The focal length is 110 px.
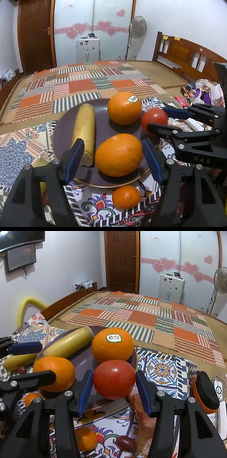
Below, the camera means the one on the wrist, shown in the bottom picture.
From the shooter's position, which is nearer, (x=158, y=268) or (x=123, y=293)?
(x=123, y=293)

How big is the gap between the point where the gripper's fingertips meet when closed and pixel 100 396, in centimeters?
3.7

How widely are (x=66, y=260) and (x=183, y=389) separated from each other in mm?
2026

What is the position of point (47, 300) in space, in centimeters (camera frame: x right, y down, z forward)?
(-93.7, -63.9, 124.7)

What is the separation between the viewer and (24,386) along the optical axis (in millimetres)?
69

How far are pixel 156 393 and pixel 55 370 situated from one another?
0.368ft

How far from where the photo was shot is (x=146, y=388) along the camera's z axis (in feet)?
0.271

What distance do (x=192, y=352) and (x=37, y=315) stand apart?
3.332ft

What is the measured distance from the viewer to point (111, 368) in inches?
4.10

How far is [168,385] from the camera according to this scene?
0.520 feet

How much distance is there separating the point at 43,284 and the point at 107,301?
0.989 meters

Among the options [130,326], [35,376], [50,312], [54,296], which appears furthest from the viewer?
[54,296]

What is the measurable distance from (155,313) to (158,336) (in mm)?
295

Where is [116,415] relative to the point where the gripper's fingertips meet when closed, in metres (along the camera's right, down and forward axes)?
(0.004, 0.061, 0.001)

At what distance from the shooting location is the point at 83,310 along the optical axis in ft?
2.761

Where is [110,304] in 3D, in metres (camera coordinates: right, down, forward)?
(-0.027, -0.350, 0.901)

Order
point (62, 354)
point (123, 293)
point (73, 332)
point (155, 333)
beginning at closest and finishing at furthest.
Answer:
point (62, 354)
point (73, 332)
point (155, 333)
point (123, 293)

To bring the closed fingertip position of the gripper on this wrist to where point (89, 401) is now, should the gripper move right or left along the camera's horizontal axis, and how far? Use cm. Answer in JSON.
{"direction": "left", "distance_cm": 3.3}

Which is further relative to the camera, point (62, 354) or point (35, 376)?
point (62, 354)

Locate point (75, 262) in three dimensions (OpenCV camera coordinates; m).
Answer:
(-0.680, -1.475, 1.429)

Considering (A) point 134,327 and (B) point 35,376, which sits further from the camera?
(A) point 134,327

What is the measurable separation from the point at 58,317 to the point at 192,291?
204.6cm

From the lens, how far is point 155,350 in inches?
8.75

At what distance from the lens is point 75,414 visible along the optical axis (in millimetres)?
61

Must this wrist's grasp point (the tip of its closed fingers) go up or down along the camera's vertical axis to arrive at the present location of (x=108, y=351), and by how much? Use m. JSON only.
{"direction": "up", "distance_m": 0.029}

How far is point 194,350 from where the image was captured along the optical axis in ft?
1.541

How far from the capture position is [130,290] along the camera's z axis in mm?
2424
